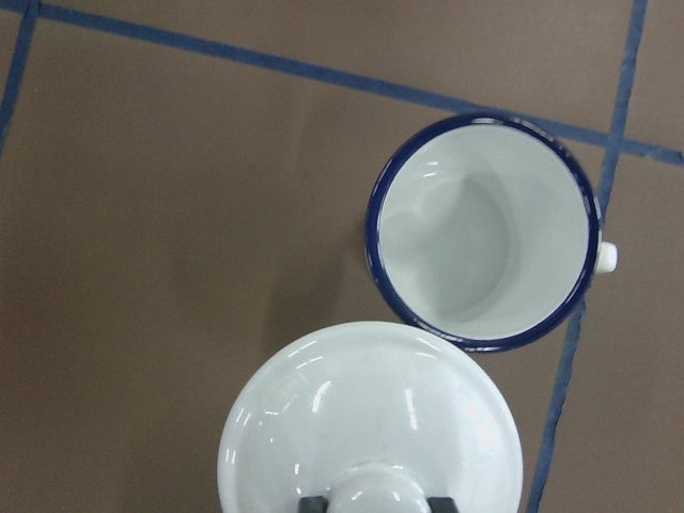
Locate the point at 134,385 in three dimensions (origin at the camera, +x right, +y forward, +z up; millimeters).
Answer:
(-143, 341, -86)

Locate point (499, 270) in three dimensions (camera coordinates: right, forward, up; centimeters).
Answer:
(9.2, 29.0, -0.7)

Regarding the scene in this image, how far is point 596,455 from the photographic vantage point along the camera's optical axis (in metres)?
0.35

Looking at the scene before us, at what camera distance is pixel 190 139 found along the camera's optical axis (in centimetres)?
34.9

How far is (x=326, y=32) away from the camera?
1.167 feet

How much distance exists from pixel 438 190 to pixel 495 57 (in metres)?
0.14

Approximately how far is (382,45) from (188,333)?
0.25 m

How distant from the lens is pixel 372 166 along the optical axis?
0.35 m

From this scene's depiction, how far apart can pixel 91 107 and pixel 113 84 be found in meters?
0.02

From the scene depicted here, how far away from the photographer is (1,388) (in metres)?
0.34

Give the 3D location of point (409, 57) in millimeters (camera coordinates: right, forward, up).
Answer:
(48, 357, 145)

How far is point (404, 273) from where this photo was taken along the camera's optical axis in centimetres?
29.4

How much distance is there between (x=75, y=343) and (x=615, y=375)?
37.7 centimetres

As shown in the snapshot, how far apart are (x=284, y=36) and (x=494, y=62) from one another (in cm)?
15.2

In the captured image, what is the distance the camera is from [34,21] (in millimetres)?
347

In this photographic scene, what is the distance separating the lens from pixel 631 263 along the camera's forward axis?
35.6 centimetres

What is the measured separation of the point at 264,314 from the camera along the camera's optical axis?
1.138ft

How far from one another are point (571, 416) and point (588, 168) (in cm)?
17.7
